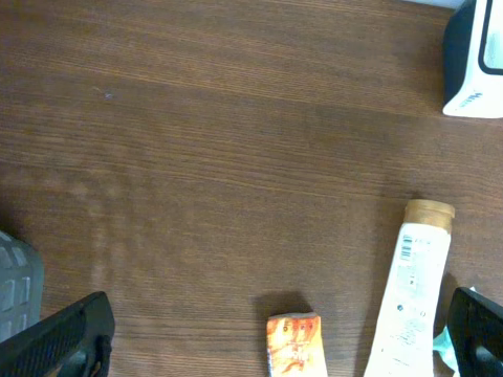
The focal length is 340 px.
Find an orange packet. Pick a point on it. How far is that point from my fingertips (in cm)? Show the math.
Where the fingertips would meet: at (279, 309), depth ≈ 9.5 cm
Orange packet: at (297, 360), depth ≈ 32.6 cm
Forward = object depth - fingertip depth = 32.6 - 9.5 = 23.1 cm
Right of the fingertips ≈ 1.4 cm
Down from the fingertips ≈ 13.2 cm
Total distance = √(forward² + right² + down²) = √(23.1² + 1.4² + 13.2²) = 26.6 cm
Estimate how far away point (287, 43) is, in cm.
39.9
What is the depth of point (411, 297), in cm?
33.9
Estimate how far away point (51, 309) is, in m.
0.334
